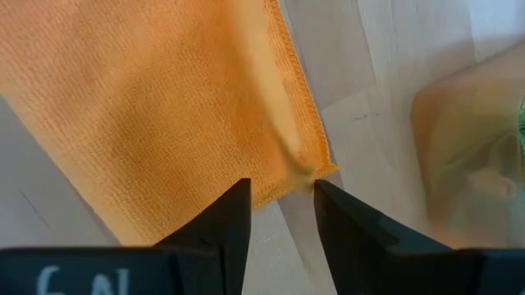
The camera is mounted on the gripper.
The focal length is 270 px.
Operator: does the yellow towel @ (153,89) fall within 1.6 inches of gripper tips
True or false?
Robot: False.
